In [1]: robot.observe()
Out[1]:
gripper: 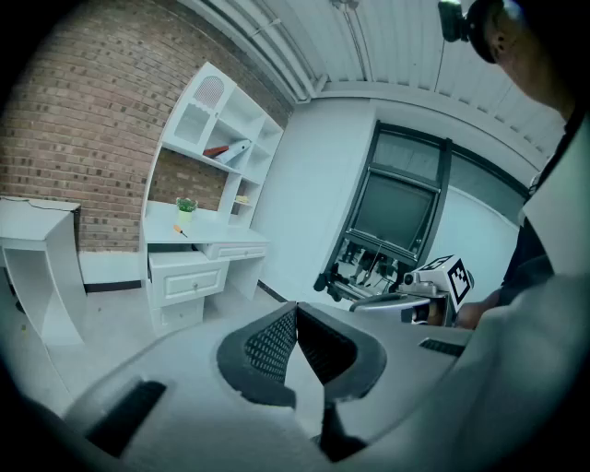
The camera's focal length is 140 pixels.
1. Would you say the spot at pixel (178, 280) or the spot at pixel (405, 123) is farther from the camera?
spot at pixel (405, 123)
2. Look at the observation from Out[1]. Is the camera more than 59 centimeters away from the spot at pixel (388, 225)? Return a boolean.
true
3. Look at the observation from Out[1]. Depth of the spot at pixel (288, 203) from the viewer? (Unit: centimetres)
161
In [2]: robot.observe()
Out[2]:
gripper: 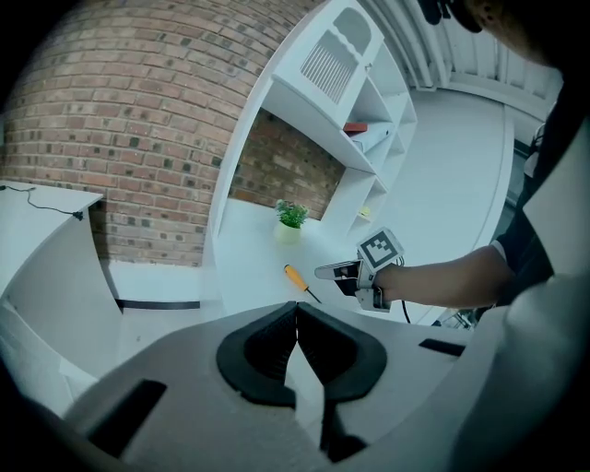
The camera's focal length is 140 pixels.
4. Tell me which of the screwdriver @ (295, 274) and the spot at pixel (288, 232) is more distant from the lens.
spot at pixel (288, 232)
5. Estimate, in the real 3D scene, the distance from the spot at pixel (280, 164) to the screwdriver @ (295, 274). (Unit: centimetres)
60
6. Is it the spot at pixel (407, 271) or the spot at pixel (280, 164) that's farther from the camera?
spot at pixel (280, 164)
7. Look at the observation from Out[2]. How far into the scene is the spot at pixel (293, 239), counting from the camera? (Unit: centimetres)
63
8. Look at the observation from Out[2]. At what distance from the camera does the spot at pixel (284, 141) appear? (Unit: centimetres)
66
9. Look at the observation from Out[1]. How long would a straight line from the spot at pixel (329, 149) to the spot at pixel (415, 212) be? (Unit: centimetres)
121
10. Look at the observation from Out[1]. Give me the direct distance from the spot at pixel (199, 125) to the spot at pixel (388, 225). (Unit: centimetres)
198
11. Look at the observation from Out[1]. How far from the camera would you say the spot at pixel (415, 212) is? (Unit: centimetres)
127
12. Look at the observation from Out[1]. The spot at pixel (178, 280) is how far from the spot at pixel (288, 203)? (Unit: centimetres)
132
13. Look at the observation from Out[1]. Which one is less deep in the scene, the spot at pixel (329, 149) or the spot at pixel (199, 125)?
spot at pixel (199, 125)
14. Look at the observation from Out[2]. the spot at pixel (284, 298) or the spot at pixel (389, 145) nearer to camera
spot at pixel (284, 298)
